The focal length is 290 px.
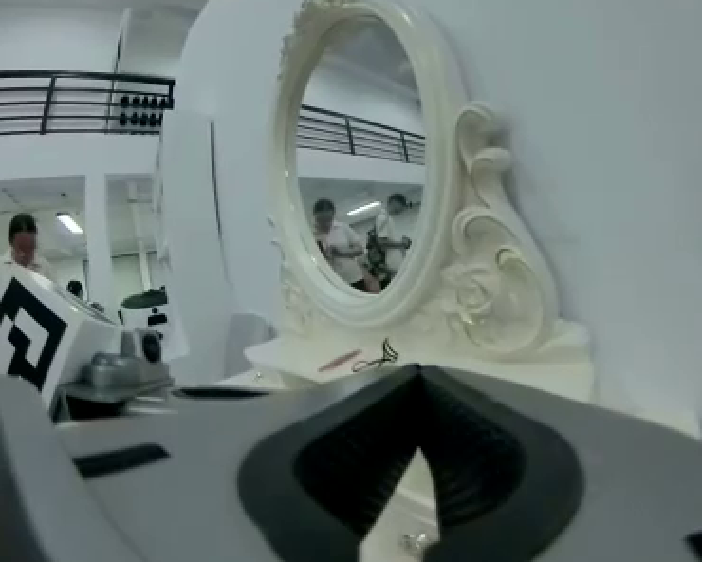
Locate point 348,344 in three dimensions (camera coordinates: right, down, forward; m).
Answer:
(-0.007, 0.126, 0.583)

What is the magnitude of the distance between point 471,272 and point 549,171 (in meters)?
0.158

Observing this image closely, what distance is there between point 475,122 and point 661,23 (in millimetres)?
259

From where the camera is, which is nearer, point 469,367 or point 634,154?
point 634,154

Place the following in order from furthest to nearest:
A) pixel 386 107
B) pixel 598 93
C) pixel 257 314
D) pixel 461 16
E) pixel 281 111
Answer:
pixel 257 314 > pixel 281 111 > pixel 386 107 > pixel 461 16 > pixel 598 93

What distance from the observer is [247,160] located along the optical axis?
1.004 meters

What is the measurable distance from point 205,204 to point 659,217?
5.194 ft

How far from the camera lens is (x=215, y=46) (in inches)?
54.74

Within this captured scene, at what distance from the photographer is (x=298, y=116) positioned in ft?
2.195

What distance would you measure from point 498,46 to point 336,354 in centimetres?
57.8

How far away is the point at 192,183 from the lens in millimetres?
1319

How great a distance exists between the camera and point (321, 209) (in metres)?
0.660

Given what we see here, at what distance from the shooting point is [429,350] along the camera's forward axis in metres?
0.430

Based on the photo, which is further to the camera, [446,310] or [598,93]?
[446,310]

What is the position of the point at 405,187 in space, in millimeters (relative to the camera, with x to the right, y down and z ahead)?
(86, -155, 451)

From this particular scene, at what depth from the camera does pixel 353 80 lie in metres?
0.504

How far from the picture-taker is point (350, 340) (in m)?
0.577

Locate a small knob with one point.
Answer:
(406, 543)
